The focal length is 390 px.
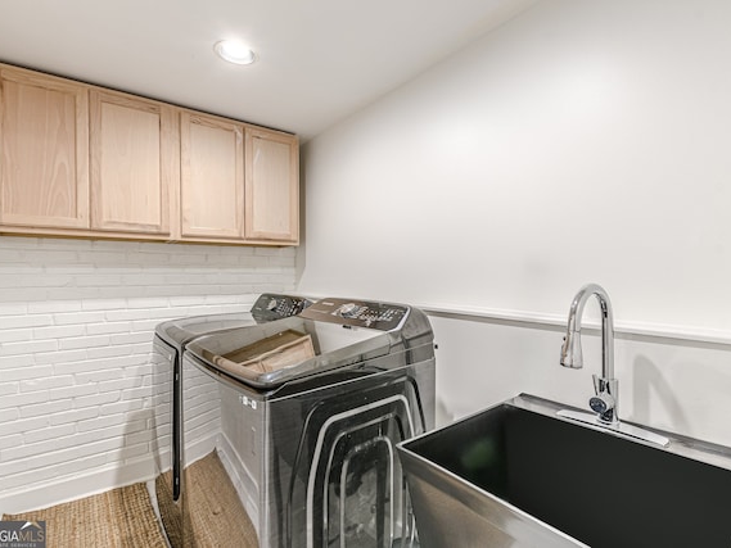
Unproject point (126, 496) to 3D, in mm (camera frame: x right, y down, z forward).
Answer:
(-1423, 1326, 2358)

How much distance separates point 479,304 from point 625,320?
1.84ft

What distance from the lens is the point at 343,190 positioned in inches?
102

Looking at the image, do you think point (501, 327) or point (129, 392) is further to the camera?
point (129, 392)

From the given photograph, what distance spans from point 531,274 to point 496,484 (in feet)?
2.53

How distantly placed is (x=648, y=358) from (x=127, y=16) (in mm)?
2259

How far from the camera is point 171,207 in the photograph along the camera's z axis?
2339 millimetres

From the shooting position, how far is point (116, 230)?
2163mm

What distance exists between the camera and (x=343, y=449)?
129cm

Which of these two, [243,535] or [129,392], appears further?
[129,392]

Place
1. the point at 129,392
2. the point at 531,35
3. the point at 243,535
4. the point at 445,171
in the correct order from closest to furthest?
the point at 243,535 < the point at 531,35 < the point at 445,171 < the point at 129,392

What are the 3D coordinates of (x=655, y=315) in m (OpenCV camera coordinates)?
(0.89, 0.13, 1.17)

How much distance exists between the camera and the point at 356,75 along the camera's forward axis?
2.01 metres

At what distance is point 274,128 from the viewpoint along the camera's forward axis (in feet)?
9.12

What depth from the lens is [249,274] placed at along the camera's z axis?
2984mm

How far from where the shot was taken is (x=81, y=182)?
206 cm

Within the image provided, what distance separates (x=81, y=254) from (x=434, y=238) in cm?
207

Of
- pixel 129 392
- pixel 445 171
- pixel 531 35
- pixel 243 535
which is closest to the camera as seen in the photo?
pixel 243 535

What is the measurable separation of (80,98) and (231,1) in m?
1.14

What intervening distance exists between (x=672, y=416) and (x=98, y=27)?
99.8 inches

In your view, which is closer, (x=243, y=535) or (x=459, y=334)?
(x=243, y=535)

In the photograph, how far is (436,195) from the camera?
6.21ft

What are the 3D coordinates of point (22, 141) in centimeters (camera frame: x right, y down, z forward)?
(-165, -64, 192)
